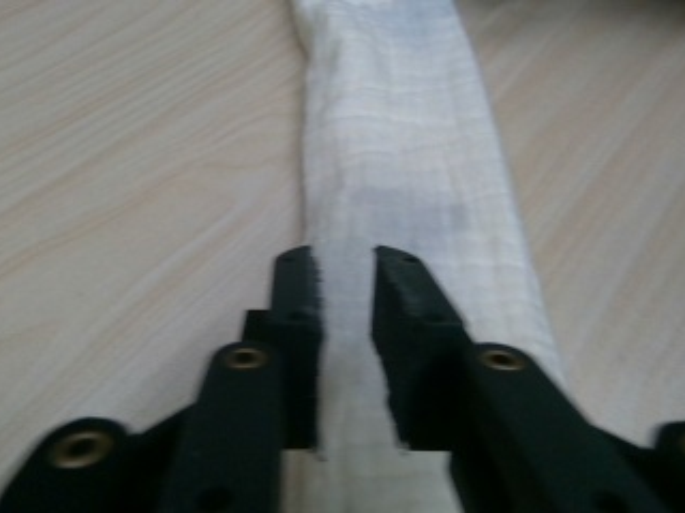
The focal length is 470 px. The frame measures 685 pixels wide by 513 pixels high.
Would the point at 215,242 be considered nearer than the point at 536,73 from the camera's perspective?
Yes

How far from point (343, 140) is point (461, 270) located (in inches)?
2.68

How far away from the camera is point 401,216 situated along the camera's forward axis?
0.571ft

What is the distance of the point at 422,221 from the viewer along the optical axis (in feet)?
0.57

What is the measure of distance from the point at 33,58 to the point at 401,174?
18.2 centimetres

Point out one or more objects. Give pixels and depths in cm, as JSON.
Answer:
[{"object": "cloth", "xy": [407, 169], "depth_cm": 18.7}]

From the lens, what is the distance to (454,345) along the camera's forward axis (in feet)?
0.25

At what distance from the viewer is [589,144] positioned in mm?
209

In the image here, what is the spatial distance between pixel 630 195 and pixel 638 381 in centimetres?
7.9

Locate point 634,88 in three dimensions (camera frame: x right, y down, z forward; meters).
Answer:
(0.138, -0.080, 0.232)

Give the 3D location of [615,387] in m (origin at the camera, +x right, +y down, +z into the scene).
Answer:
(0.085, 0.041, 0.153)

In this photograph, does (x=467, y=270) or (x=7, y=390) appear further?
(x=467, y=270)

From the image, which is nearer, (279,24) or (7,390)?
(7,390)

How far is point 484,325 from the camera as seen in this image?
157 millimetres

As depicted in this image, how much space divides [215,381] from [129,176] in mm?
139

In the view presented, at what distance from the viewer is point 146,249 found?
0.16 m

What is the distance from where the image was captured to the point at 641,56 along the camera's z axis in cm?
24.5

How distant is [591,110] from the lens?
0.22 metres
